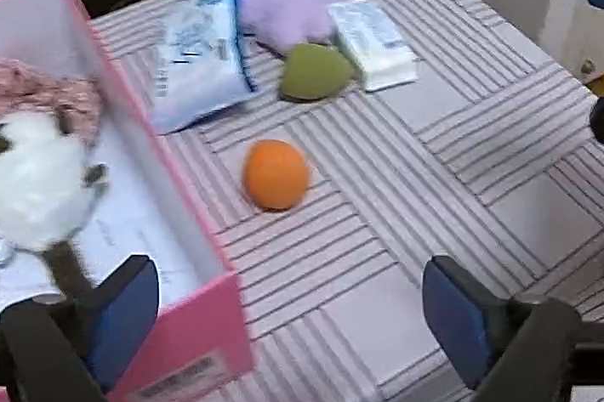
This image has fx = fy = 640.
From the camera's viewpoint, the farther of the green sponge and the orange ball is the green sponge.
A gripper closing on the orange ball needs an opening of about 4 centimeters.
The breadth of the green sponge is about 5 centimeters.
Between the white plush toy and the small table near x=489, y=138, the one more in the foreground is the white plush toy.
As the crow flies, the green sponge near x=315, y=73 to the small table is 13 centimeters.
